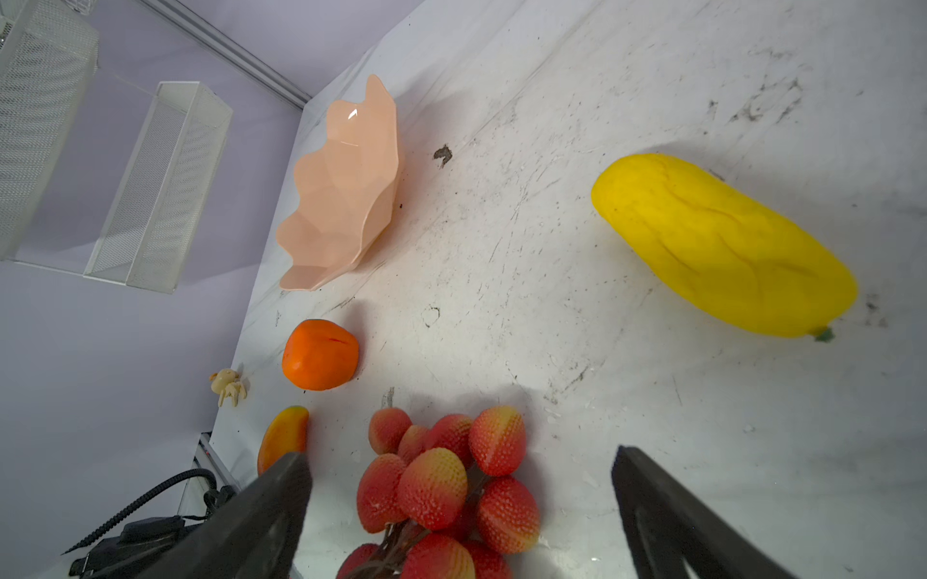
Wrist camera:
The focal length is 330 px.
Does the yellow oblong fruit at pixel (732, 256) fail to be farther from the camera than the orange at pixel (323, 351)?
[A] yes
[B] no
A
Seen through the front of a slide of this image, which side holds the yellow oblong fruit at pixel (732, 256), left or right?
[A] right
[B] left
A
Reading the objects left to right like words in a sentence, does the yellow oblong fruit at pixel (732, 256) come before or after the orange at pixel (323, 351)?
[A] after
[B] before
A
Scanning sideways across the image, starting from which edge, left or right, would the orange at pixel (323, 351) turn up later?
[A] right
[B] left
A
